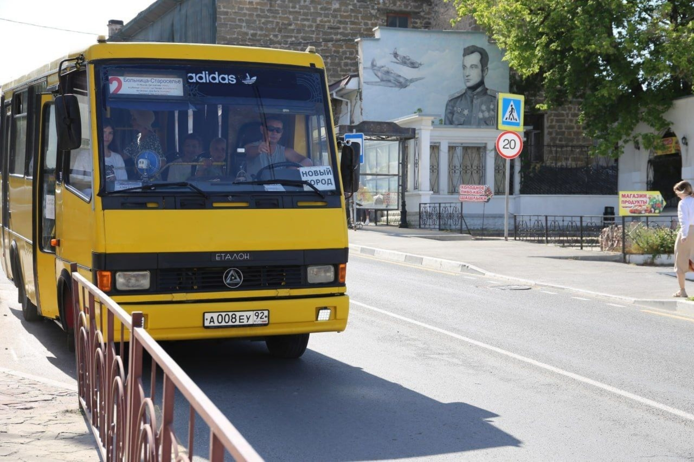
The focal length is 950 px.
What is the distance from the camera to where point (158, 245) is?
7.48 m

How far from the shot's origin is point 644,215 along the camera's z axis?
21.2 m

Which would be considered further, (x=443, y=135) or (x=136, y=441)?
(x=443, y=135)

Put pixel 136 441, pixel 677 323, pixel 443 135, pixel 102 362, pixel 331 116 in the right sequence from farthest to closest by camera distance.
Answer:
pixel 443 135
pixel 677 323
pixel 331 116
pixel 102 362
pixel 136 441

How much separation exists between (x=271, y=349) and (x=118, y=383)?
4.32 m

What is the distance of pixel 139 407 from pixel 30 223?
6.35 metres

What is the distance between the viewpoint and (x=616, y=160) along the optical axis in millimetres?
35312

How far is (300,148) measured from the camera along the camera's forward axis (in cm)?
820

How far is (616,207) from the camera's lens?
34250mm

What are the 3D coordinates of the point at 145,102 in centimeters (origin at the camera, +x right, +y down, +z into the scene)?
(-167, -106, 786)

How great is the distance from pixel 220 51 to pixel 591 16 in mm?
22306

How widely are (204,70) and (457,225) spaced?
2484 cm

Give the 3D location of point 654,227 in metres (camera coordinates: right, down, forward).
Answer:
(6.94, -0.08, 21.50)

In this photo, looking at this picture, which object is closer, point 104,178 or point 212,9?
point 104,178

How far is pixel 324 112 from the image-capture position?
838cm

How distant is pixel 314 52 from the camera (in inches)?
333

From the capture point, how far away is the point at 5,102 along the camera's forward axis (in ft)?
38.7

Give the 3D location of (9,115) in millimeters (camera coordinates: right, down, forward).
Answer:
(-4101, -1409, 11562)

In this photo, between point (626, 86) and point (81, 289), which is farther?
point (626, 86)

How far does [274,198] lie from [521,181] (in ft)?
90.9

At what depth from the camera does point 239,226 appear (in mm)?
7711

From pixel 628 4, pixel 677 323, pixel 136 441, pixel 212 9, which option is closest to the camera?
pixel 136 441

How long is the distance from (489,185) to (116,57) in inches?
1069
